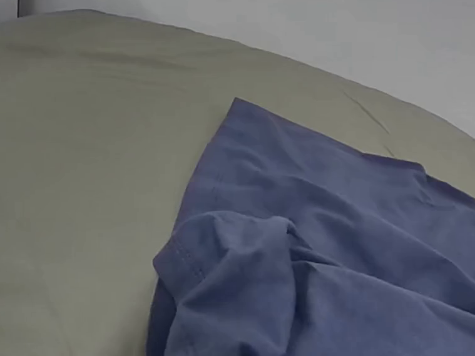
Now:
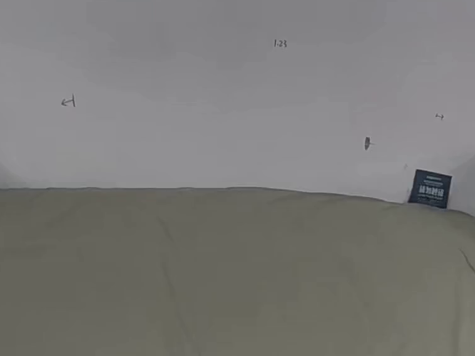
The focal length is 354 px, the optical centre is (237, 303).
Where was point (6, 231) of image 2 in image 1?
[137, 46]
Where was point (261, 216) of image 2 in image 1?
[466, 151]
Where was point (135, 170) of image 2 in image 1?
[303, 46]
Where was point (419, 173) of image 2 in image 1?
out of view
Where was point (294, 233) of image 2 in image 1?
out of view
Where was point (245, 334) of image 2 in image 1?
out of view
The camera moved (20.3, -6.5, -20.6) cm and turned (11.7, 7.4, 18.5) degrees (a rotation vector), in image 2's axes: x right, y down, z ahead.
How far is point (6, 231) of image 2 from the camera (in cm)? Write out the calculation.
Match in image 1: (137, 46)
Lens distortion: too large to triangulate
Depth ≈ 68.9 cm
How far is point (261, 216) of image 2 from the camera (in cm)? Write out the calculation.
Match in image 1: (466, 151)
Lens distortion: too large to triangulate
Depth ≈ 85.5 cm
